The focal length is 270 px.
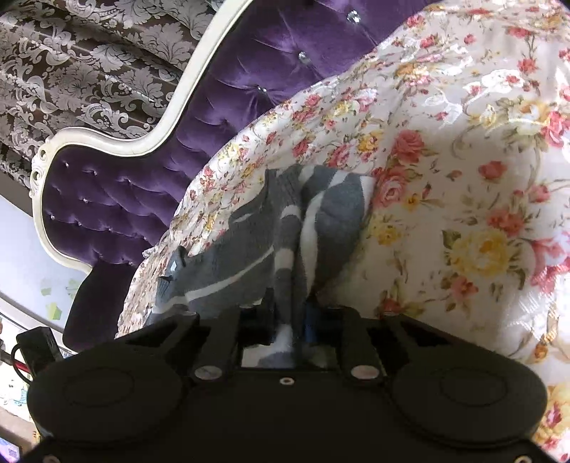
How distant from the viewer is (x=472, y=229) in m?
0.10

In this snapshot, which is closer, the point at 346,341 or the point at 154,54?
the point at 346,341

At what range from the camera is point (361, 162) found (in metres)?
0.19

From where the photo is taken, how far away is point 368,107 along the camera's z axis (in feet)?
0.71

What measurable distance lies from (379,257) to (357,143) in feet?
0.36

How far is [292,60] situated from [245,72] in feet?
0.26

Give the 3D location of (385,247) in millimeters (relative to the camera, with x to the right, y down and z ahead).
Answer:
(52, 7, 136)

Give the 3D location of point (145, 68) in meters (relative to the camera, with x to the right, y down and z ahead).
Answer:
(-0.284, -0.330, 0.398)

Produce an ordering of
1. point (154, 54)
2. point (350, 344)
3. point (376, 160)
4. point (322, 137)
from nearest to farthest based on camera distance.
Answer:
point (350, 344), point (376, 160), point (322, 137), point (154, 54)

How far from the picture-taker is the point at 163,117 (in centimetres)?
49.1

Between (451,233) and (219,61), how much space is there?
415mm

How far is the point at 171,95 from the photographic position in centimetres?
46.4

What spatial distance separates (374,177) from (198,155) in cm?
44.8

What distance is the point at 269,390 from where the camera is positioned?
2.04 inches

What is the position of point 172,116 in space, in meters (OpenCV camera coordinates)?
(-0.240, -0.244, 0.477)

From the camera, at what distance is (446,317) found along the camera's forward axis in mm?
95

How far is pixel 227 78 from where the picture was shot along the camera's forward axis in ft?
1.21

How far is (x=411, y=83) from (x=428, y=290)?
169 mm

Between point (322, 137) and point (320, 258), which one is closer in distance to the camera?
point (320, 258)

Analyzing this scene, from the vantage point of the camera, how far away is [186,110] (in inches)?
17.82

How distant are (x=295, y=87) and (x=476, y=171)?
31.4cm

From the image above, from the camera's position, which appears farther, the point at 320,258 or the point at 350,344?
the point at 320,258

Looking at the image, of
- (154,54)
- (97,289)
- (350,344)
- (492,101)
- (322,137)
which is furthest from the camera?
(97,289)
